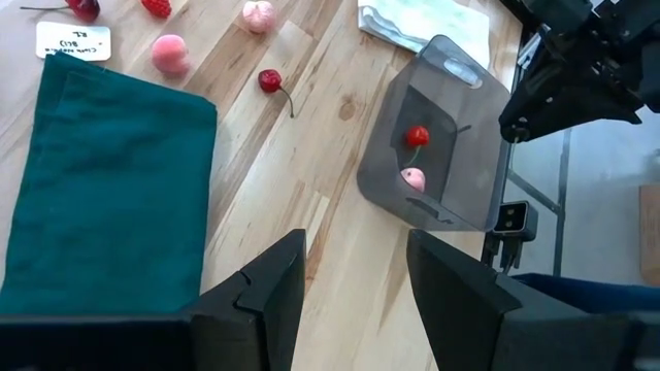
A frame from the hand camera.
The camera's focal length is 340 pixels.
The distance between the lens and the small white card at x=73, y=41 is 10.8 inches.
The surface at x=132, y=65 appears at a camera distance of 11.5 inches.
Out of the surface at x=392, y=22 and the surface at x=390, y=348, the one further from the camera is the surface at x=392, y=22.
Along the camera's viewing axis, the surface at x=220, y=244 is 11.5 inches out.
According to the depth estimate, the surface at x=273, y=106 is 13.7 inches from the camera.
